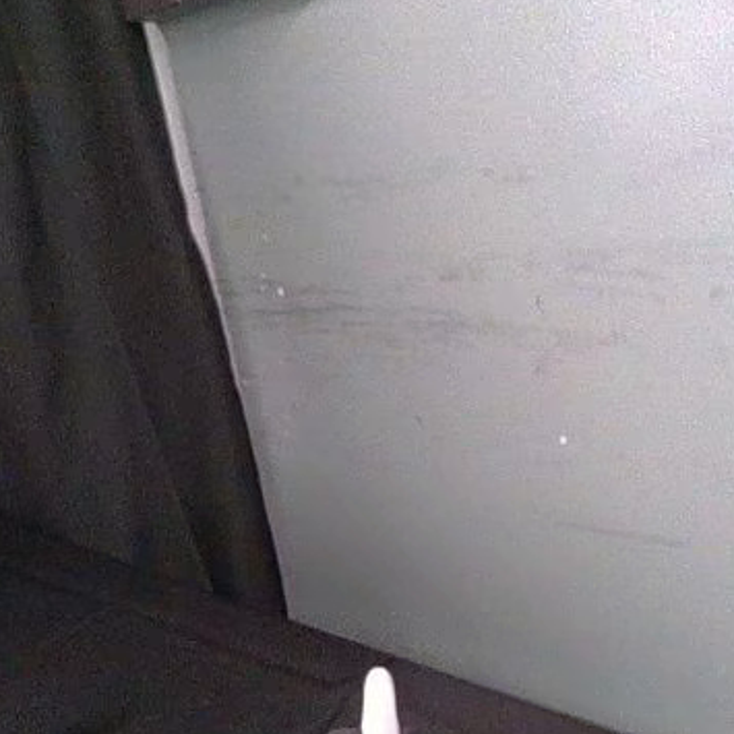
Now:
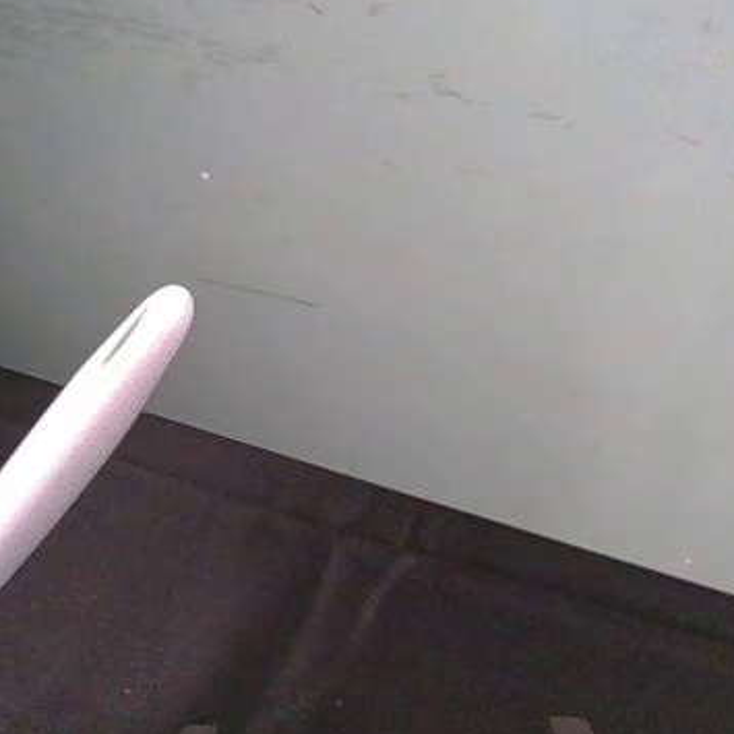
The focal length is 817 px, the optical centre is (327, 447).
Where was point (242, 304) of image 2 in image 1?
[608, 546]
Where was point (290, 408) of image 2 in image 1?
[665, 638]
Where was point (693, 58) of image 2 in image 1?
out of view
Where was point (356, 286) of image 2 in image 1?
[724, 527]
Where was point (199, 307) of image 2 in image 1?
[565, 549]
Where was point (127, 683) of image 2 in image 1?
out of view
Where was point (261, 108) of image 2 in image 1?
[612, 382]
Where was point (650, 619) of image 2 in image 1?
out of view
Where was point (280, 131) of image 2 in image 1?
[632, 399]
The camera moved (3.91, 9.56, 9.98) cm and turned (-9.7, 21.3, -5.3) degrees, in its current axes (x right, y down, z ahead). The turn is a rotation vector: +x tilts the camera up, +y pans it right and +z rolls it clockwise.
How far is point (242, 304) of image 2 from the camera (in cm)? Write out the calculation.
Same point in image 1: (608, 546)
Lens distortion: small
Without the rotation = (608, 546) rotated by (9.7, -21.3, 5.3) degrees = (289, 415)
Disparity in y = 415 − 304 = 111 px
Pixels from centre = 415 − 447 = -32 px
Depth = (focal length × move down − pixels from centre × move ahead) ÷ disparity = (817 × 9.56 − (-32) × 9.98) ÷ 111 = (7810.52 − (-319.36)) ÷ 111 = 8129.88 ÷ 111 = 73.2 cm
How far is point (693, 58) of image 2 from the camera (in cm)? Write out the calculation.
Same point in image 1: out of view, so can't triangulate
Depth by eye ≈ 51.5 cm
